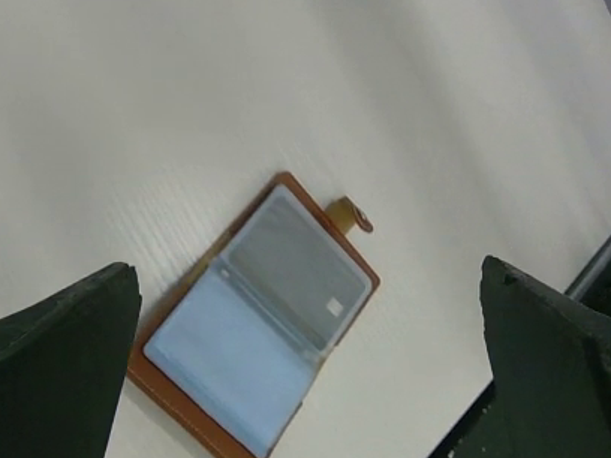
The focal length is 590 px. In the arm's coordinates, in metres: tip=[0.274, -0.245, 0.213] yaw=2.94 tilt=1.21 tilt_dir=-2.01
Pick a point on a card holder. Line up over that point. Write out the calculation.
Card holder: at (229, 352)
Where the gripper would land: (119, 319)
Offset right in the image: about 0.060 m
Offset up in the image: about -0.016 m
Image right, in the arm's axes = (cos(yaw), sin(yaw)) = (cos(2.94), sin(2.94)) = (-0.980, 0.200)
Image up, in the arm's axes = (-sin(yaw), cos(yaw)) = (-0.200, -0.980)
Move = offset right * image right + offset up * image up = 0.060 * (-0.980, 0.200) + (-0.016) * (-0.200, -0.980) = (-0.056, 0.028) m
New position = tip + move = (0.274, -0.245) + (-0.056, 0.028) = (0.218, -0.217) m
Distance to move = sqrt((-0.056)^2 + 0.028^2) = 0.063 m
Already lined up (within 0.02 m)? 0.063 >= 0.02, so no
